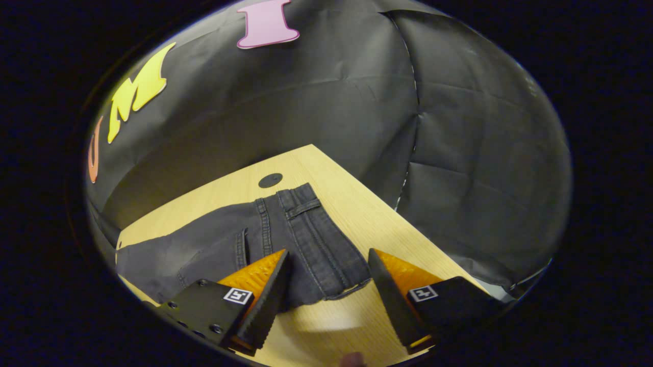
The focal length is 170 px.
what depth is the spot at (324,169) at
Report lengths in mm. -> Around 296 millimetres.
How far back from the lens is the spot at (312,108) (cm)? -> Around 39.3 centimetres.
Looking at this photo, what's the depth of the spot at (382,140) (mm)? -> Around 475 millimetres.
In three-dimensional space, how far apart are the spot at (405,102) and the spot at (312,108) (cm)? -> Around 29.3 centimetres.
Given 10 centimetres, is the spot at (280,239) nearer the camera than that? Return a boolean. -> False
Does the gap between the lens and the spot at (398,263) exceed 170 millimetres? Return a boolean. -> False
